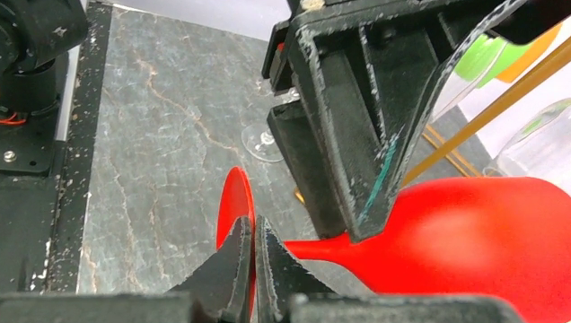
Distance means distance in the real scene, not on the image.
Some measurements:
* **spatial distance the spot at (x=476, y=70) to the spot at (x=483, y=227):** 12.1 inches.
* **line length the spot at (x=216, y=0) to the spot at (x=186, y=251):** 19.5 inches.
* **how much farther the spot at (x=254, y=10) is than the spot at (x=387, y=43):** 22.2 inches.
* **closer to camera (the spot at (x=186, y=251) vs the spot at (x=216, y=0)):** The spot at (x=186, y=251).
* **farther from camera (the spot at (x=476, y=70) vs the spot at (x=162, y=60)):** The spot at (x=162, y=60).
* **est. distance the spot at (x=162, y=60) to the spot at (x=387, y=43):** 18.1 inches.
